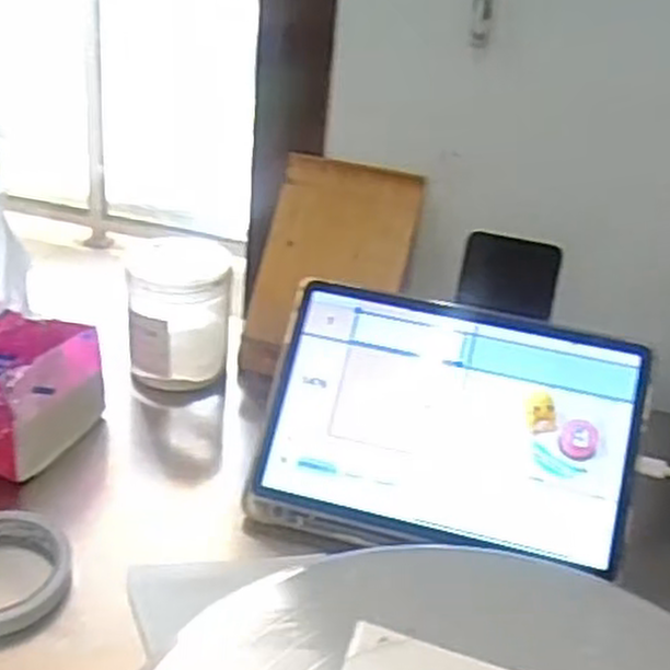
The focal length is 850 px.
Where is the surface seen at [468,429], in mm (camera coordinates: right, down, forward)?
(92, 66, 594)

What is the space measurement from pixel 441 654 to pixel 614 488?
271 millimetres

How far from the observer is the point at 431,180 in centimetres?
75.3

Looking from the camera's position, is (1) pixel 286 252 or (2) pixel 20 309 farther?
(1) pixel 286 252

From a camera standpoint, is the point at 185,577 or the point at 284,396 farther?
the point at 284,396

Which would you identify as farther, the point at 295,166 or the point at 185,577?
the point at 295,166

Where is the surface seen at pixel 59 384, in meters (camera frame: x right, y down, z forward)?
(-0.202, 0.037, 0.626)

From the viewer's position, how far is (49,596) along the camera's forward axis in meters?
0.526

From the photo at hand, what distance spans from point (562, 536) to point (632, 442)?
0.079 meters

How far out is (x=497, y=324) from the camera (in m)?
0.618

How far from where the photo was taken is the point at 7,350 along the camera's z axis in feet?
2.013

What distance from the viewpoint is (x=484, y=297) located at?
0.668 meters

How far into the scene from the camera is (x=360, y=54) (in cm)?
72.0

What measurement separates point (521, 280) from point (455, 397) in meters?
0.122

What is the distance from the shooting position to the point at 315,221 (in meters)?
0.759

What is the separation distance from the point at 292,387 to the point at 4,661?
0.324 m

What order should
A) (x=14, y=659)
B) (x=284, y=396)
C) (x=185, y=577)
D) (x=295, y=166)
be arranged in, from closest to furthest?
(x=185, y=577), (x=284, y=396), (x=14, y=659), (x=295, y=166)

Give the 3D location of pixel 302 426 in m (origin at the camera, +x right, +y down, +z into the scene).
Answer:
(-0.023, 0.065, 0.606)

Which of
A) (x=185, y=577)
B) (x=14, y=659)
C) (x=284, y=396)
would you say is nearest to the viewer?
(x=185, y=577)

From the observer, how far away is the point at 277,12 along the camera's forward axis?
0.806 m

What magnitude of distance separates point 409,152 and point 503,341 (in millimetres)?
220

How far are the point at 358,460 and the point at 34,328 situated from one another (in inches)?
9.83

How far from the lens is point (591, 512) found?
0.567 meters
